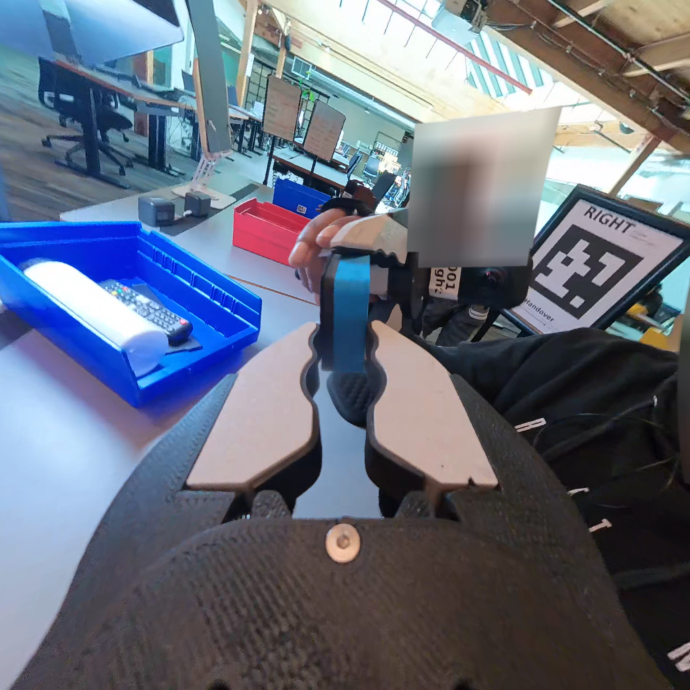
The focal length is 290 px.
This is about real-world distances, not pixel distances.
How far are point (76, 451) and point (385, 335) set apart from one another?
0.36m

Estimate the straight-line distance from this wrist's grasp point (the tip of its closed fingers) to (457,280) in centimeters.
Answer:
15.3

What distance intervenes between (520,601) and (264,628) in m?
0.04

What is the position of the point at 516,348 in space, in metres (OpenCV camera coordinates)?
(0.242, 0.004, 0.409)

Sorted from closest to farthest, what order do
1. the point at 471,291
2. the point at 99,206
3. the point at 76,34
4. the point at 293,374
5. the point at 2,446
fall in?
1. the point at 293,374
2. the point at 471,291
3. the point at 2,446
4. the point at 76,34
5. the point at 99,206

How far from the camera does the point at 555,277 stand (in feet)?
2.17

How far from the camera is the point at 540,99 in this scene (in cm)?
490.5

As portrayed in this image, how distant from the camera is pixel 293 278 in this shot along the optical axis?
80.2cm

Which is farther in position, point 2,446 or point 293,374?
point 2,446

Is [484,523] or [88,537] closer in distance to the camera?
[484,523]

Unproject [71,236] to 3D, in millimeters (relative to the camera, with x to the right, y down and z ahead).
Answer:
(-414, -164, 439)

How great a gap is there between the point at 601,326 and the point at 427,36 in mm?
6558

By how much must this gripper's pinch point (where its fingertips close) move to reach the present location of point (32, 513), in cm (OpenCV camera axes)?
(-26.9, 15.4, 10.6)

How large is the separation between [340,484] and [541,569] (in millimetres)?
357

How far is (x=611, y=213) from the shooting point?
0.58 m

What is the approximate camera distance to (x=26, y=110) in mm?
3314

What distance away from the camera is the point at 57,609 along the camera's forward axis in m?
0.21

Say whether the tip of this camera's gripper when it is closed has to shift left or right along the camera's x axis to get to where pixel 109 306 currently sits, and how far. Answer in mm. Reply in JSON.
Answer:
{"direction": "left", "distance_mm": 301}

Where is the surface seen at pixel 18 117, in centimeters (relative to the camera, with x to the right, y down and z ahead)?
(-344.2, -239.8, 304.9)

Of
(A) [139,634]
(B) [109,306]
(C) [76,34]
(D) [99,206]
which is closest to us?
(A) [139,634]

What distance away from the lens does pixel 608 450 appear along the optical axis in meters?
0.29

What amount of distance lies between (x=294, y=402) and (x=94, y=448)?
0.35m

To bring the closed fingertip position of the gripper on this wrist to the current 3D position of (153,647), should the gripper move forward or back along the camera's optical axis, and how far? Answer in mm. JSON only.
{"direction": "back", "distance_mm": 105}

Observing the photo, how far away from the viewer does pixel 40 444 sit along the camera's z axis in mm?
291

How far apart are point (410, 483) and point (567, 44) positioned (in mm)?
6072

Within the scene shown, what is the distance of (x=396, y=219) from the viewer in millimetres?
187

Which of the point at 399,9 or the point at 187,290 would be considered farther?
the point at 399,9
